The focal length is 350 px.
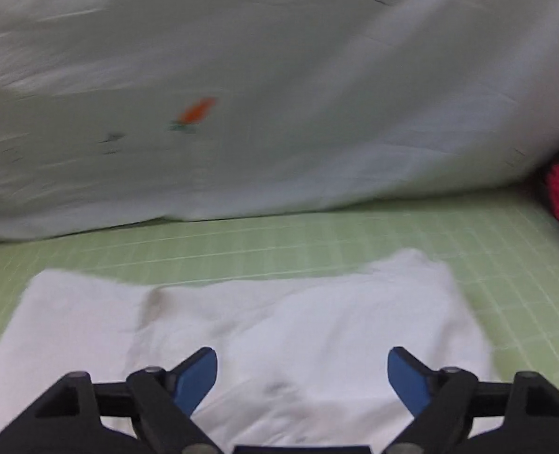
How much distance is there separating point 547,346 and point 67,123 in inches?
24.76

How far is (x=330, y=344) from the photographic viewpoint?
10.61 inches

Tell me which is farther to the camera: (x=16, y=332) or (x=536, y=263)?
(x=536, y=263)

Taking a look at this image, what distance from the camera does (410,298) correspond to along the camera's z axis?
0.278 metres

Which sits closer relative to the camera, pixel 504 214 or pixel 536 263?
pixel 536 263

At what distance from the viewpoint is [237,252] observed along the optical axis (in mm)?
427

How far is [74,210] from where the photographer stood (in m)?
0.499

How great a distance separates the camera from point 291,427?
215mm

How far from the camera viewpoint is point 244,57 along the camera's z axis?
14.15 inches

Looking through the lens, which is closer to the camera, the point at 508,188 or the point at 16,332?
the point at 16,332

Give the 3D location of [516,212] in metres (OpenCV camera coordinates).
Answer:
(0.364, -0.033, 0.449)

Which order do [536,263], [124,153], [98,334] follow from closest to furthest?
[98,334] → [536,263] → [124,153]

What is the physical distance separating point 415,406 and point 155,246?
423mm

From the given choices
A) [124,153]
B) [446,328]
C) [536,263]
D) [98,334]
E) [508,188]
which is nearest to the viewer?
[446,328]

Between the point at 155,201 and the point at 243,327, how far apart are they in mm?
270

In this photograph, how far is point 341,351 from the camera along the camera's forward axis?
0.262m

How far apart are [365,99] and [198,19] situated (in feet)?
0.696

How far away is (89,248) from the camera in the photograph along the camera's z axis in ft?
1.551

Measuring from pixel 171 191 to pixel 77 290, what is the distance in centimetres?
19.5

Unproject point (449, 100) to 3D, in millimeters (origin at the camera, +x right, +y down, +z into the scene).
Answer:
(201, -159, 367)

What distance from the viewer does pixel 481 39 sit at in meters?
0.312

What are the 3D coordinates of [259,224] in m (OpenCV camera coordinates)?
(-0.027, -0.003, 0.474)

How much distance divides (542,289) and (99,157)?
1.953 feet
